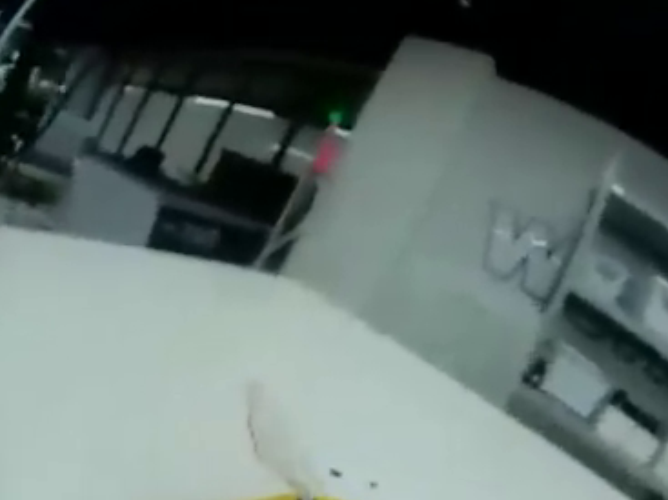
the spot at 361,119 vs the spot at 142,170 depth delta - 1.8 feet.
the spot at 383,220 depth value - 8.4 feet.
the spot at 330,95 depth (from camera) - 10.7 feet.
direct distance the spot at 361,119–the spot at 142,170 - 5.1 feet.
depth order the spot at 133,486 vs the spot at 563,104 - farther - The spot at 563,104.
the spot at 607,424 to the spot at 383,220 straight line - 6.3 feet.
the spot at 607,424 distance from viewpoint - 5.3 feet.
